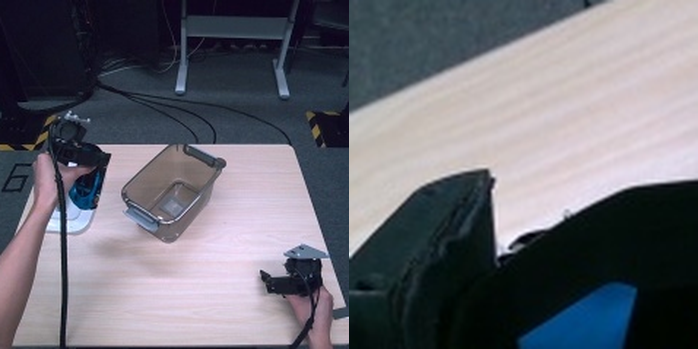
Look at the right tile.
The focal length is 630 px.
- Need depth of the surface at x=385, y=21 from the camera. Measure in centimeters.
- Close to 133.9 centimeters.
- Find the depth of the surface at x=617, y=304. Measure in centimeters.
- Roughly 7.6 centimeters.
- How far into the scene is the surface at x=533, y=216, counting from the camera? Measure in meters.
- Maybe 0.345 meters.
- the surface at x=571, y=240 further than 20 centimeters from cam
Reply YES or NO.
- NO
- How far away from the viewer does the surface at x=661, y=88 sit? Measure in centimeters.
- The depth is 36.8 centimeters.
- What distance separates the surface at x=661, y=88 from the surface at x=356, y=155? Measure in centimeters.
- Approximately 18.1 centimeters.
